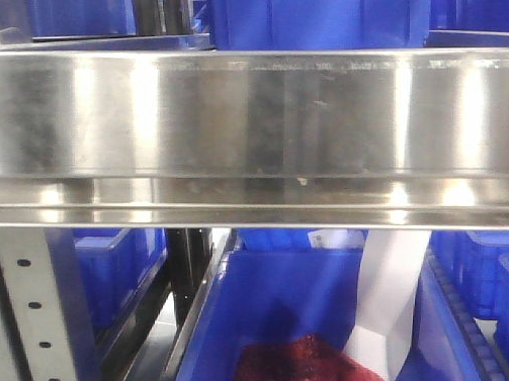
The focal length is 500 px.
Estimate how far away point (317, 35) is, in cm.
75.1
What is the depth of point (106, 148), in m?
0.278
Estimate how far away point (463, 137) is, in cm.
27.1
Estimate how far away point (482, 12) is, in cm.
85.0
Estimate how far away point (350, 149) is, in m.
0.274
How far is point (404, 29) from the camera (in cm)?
74.5
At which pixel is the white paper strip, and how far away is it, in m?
(395, 258), 0.847 m
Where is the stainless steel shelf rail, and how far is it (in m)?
(378, 137), 0.272 m
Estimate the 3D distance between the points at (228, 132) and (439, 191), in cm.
13.6
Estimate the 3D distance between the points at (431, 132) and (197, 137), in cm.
12.8
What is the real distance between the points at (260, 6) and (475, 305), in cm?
70.4
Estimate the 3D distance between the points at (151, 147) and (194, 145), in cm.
2.4
